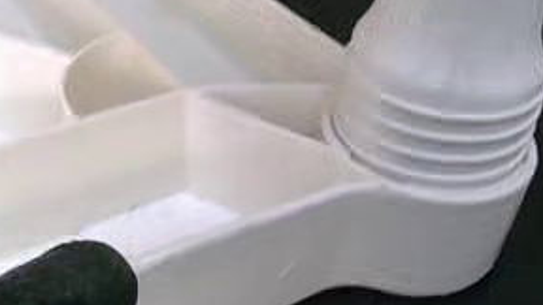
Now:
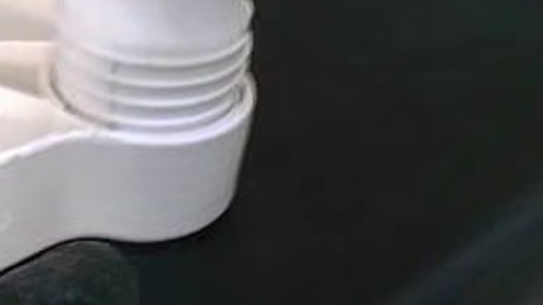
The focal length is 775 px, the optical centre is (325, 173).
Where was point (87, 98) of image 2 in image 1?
[376, 150]
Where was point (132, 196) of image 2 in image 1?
[408, 252]
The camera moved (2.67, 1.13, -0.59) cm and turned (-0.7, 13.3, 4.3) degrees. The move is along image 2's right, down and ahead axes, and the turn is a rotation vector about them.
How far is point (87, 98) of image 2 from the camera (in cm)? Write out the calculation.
In image 1: (376, 150)
Lens distortion: small
Corrected for the turn = (376, 150) rotated by (0.7, -13.3, -4.3) degrees = (193, 143)
Disparity in x = 193 - 87 = 106 px
Pixels from centre = 193 - 325 = -132 px
Depth = (focal length * move right - pixels from centre * move ahead) / disparity = (775 * 2.67 - (-132) * (-0.59)) / 106 = (2069.25 - 77.88) / 106 = 1991.37 / 106 = 18.8 cm
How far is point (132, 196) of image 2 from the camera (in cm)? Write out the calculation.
In image 1: (408, 252)
Lens distortion: small
Corrected for the turn = (408, 252) rotated by (0.7, -13.3, -4.3) degrees = (233, 243)
Disparity in x = 233 - 132 = 101 px
Pixels from centre = 233 - 325 = -92 px
Depth = (focal length * move right - pixels from centre * move ahead) / disparity = (775 * 2.67 - (-92) * (-0.59)) / 101 = (2069.25 - 54.28) / 101 = 2014.97 / 101 = 20.0 cm
